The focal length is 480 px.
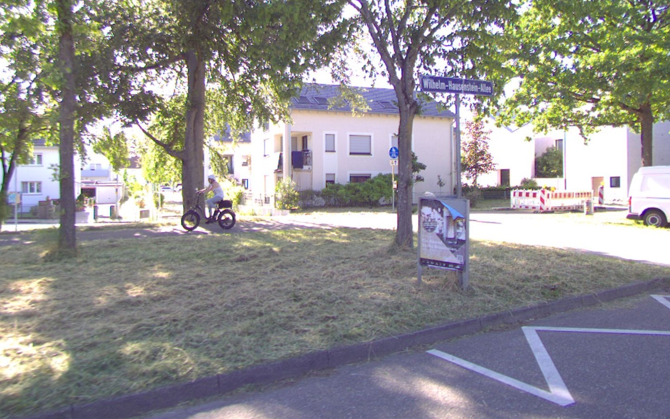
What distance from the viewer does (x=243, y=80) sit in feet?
65.8

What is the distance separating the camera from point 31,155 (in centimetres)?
4441

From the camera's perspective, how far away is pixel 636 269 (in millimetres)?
8001

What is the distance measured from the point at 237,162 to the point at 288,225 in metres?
45.3

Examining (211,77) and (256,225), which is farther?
(211,77)

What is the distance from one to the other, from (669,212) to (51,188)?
1871 inches

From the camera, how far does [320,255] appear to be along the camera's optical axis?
829 centimetres

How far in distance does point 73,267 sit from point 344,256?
4.35 meters

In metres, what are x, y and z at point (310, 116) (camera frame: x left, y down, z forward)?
(1.82, -6.54, 35.01)

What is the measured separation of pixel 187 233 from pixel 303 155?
23.7m

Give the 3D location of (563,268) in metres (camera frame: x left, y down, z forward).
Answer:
(-3.53, 0.86, 7.87)

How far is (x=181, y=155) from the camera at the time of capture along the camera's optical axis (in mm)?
17649

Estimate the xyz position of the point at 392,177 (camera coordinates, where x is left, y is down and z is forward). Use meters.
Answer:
(-4.01, -2.16, 34.30)

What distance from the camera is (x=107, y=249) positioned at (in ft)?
31.0

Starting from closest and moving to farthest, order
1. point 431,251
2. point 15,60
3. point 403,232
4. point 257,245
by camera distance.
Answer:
point 431,251 < point 403,232 < point 257,245 < point 15,60

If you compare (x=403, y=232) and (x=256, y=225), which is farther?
(x=256, y=225)

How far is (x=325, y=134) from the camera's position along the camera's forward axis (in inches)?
1399

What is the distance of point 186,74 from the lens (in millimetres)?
19043

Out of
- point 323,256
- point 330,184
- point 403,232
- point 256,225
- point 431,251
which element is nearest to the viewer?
point 431,251

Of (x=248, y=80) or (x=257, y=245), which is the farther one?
(x=248, y=80)

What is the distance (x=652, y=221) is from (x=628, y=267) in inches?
438

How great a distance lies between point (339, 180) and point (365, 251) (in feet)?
82.7

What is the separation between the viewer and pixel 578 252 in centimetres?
969
